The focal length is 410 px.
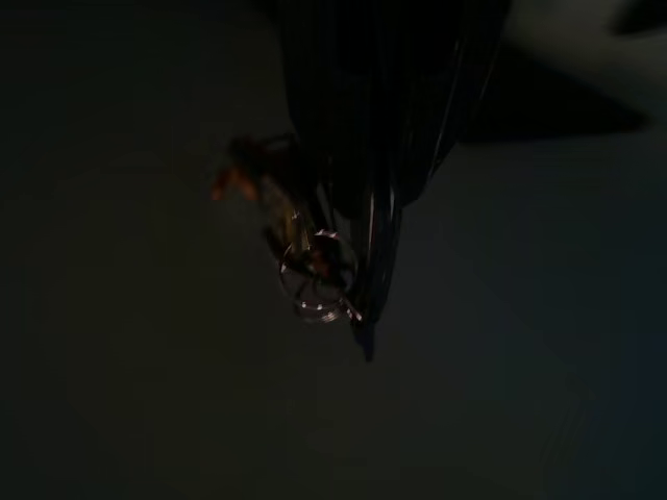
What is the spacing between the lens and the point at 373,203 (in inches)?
3.18

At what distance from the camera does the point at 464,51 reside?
6.2 centimetres

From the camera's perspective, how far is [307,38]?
0.061 metres

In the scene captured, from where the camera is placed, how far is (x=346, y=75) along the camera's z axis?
2.52 inches

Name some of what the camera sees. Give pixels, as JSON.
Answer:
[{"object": "keys", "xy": [312, 275]}]
